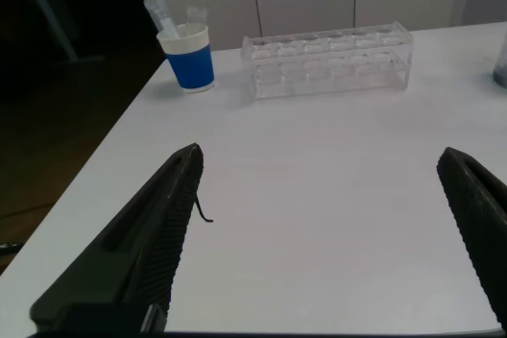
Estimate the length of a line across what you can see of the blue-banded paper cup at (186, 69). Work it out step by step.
Real size: about 8.7 cm
Endpoints: (182, 36), (190, 91)
Apparent size = sqrt((190 - 182)^2 + (91 - 36)^2) = 56 px
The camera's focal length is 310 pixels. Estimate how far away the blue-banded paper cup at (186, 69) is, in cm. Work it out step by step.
Distance = focal length * real size / apparent size = 310 * 8.7 / 56 = 48.2 cm
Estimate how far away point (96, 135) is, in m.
1.93
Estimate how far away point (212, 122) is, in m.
0.44
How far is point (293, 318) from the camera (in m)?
0.22
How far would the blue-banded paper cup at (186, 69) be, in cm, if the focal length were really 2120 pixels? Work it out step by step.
Distance = focal length * real size / apparent size = 2120 * 8.7 / 56 = 329.4 cm
